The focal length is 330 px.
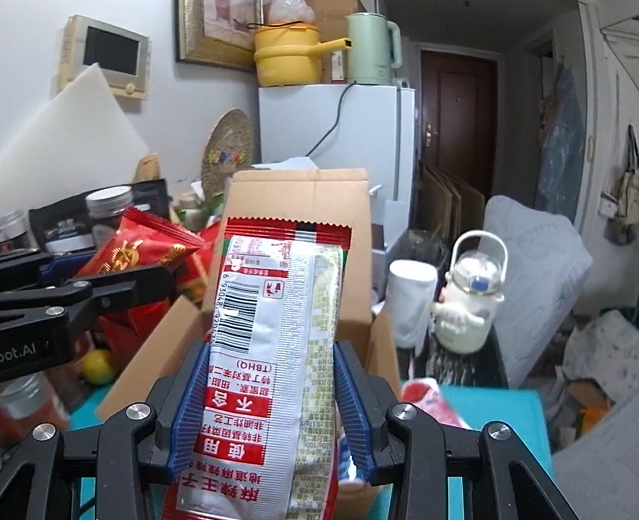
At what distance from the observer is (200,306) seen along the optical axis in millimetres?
471

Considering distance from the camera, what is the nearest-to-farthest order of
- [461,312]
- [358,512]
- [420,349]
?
[358,512] → [461,312] → [420,349]

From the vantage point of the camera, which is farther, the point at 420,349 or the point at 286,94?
the point at 286,94

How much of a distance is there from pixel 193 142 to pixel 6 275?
0.80 meters

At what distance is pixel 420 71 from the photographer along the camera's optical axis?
10.407ft

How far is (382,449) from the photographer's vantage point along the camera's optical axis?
0.07 m

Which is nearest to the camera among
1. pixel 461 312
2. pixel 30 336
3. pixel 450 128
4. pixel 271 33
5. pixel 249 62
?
pixel 30 336

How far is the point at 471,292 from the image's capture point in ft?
1.51

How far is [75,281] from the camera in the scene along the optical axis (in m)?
0.11

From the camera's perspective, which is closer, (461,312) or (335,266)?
(335,266)

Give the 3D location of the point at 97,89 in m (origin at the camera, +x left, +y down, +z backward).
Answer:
(0.394, -0.320, -0.445)

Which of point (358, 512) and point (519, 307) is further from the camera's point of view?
point (519, 307)

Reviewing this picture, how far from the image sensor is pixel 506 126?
2954mm

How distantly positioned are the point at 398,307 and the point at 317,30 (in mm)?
892

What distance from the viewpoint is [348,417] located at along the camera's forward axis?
0.09m

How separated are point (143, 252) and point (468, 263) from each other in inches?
17.97

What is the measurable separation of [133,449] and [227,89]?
108.3 cm

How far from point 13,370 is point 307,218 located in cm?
43.8

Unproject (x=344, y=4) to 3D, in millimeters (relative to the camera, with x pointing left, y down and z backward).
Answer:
(-128, -908, -921)

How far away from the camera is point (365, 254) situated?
1.498 ft

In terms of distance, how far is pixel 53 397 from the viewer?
0.888 ft

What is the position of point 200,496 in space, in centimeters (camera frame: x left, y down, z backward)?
(3.6, 7.8, -8.3)

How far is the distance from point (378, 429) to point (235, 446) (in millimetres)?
51
